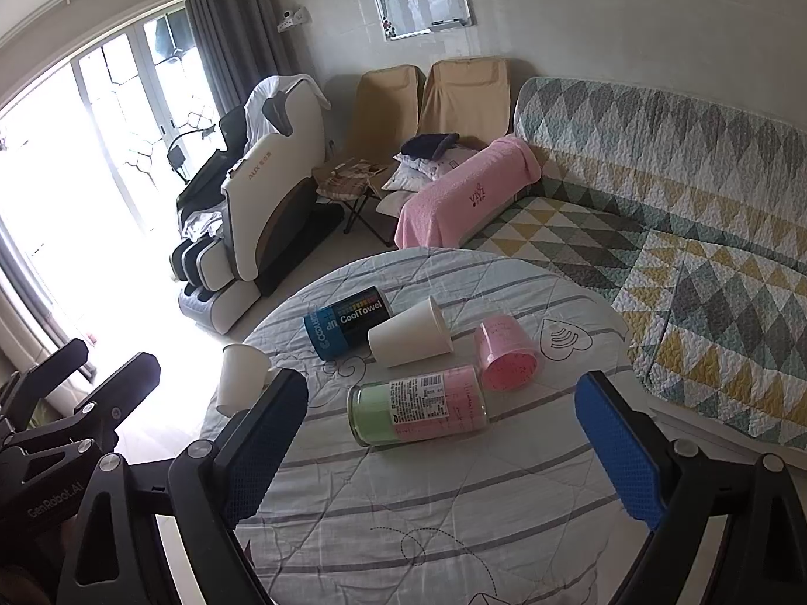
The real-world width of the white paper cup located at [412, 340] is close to 60 mm.
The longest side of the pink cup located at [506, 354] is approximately 84 mm.
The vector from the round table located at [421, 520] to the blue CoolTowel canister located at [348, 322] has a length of 251 mm.
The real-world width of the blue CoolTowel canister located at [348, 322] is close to 65 mm.
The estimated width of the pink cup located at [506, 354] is 58 mm.
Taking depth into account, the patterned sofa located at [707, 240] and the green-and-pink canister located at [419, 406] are 1141 mm apart.
